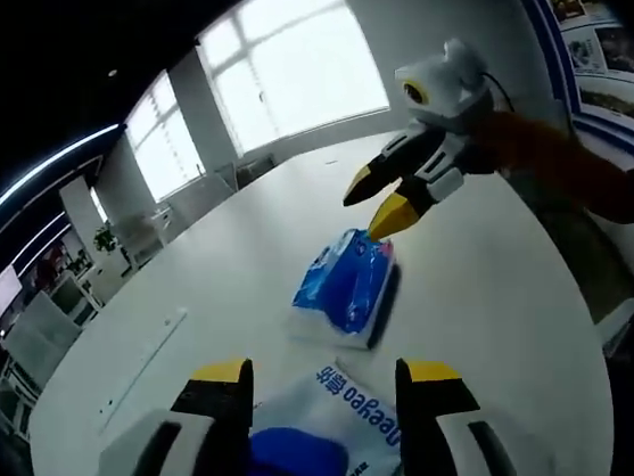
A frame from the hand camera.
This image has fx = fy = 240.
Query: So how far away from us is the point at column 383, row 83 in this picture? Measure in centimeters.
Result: ~169.1 cm
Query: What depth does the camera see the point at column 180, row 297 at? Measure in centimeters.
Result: ~44.2 cm
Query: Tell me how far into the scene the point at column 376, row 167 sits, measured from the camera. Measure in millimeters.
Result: ~242 mm
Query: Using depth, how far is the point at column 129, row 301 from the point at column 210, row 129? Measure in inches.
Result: ~101.3 in
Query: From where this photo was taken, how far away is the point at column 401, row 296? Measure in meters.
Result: ~0.250 m
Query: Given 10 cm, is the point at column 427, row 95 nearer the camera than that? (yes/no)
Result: No
